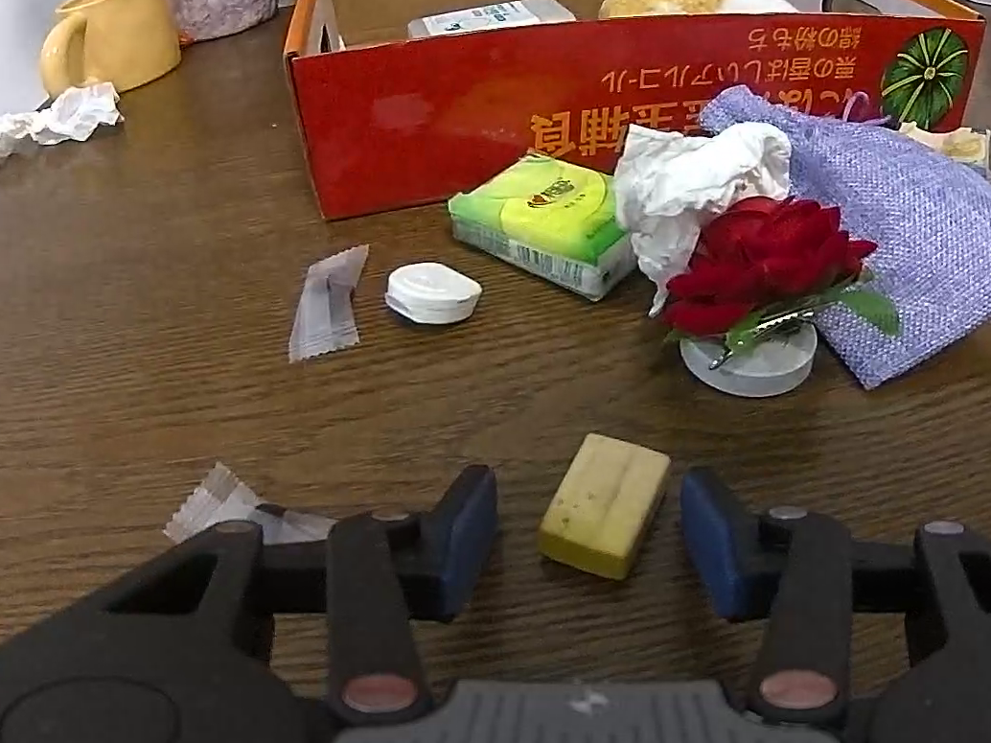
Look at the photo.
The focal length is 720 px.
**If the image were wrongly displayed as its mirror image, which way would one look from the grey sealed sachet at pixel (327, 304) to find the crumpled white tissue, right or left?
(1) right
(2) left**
(1) right

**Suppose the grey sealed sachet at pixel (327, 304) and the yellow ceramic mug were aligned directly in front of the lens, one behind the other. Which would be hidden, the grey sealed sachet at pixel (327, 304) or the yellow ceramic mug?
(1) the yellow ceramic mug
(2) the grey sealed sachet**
(1) the yellow ceramic mug

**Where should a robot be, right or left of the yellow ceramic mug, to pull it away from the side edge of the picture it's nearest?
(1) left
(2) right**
(2) right

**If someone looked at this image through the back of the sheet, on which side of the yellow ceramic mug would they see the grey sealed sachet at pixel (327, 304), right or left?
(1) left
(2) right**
(1) left

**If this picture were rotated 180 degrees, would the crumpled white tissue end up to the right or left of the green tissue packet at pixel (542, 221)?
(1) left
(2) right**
(2) right

